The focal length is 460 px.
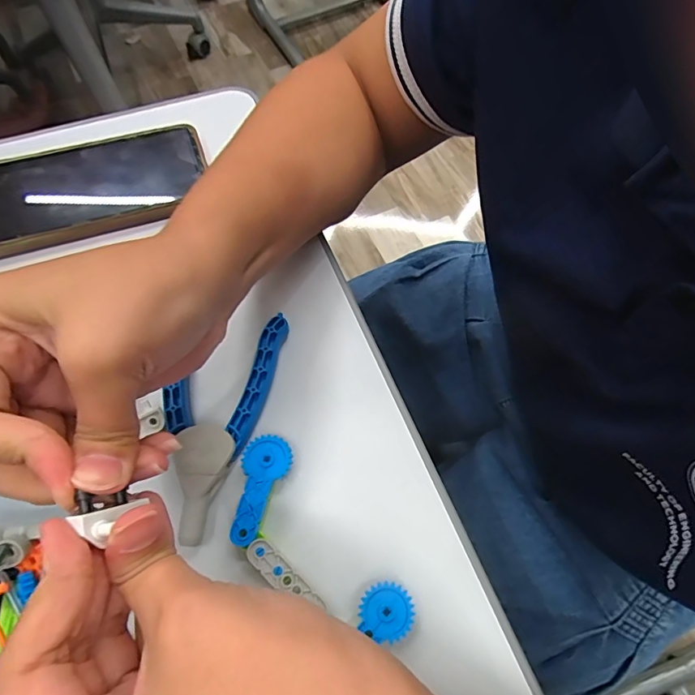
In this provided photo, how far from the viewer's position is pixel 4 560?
209mm

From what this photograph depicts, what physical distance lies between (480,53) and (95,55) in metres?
1.377

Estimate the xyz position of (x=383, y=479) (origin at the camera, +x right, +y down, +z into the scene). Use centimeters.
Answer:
(2.0, 7.4, 25.3)

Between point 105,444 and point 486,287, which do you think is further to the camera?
point 486,287

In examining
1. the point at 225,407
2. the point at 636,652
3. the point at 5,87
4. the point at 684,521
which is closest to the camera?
the point at 684,521

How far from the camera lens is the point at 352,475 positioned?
0.255 m

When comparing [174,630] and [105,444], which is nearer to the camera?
[174,630]

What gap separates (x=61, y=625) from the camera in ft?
0.422

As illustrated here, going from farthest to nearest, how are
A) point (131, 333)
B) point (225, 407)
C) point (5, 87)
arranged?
1. point (5, 87)
2. point (225, 407)
3. point (131, 333)

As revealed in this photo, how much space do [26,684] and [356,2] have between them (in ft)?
5.227

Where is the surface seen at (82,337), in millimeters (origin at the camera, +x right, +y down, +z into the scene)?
(-82, -2, 149)

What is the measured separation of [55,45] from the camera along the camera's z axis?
3.943 feet

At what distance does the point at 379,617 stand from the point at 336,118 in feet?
0.903

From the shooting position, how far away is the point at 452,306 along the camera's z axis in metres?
0.463

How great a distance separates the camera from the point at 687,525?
0.208m

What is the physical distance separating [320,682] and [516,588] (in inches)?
11.65

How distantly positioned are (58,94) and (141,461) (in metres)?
1.486

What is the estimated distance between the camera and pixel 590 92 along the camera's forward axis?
0.209 meters

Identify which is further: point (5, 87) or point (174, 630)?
point (5, 87)

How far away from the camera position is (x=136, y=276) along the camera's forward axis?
17.1 centimetres

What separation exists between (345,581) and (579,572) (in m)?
0.235

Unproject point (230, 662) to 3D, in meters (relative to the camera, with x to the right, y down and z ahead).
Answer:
(-0.031, 0.085, 0.121)

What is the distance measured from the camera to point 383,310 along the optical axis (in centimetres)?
48.8
